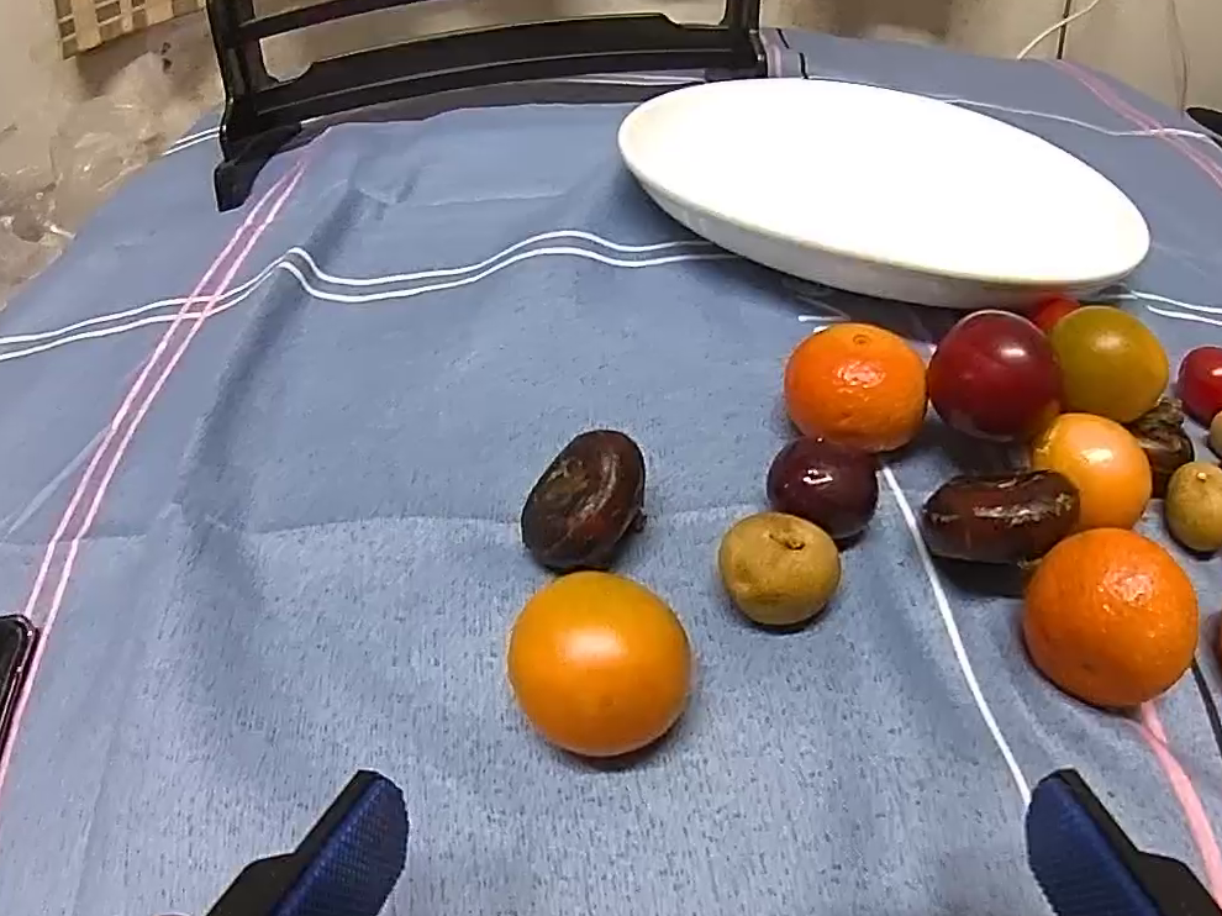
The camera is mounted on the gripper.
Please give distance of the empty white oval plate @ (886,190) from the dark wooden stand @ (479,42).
Straight line: 11 in.
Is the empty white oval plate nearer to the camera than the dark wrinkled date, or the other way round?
The dark wrinkled date is closer to the camera.
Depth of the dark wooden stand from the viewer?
Maybe 15 in.
